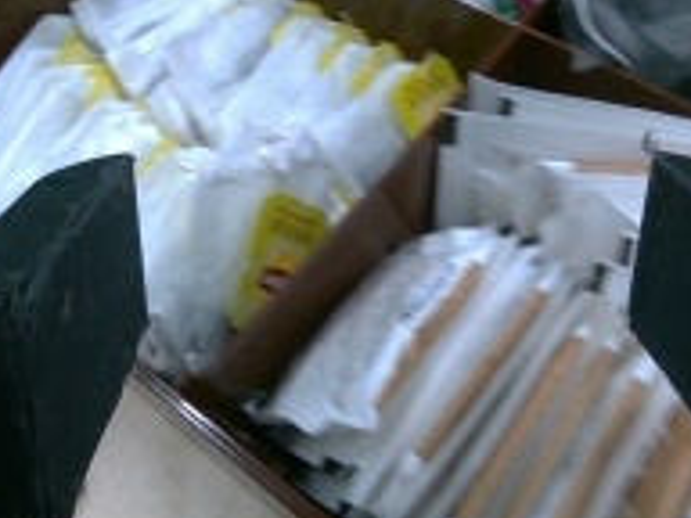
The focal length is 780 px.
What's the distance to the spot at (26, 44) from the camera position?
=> 22 centimetres
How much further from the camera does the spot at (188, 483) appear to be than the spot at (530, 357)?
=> 5 centimetres
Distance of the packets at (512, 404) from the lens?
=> 15 centimetres
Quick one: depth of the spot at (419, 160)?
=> 19 centimetres
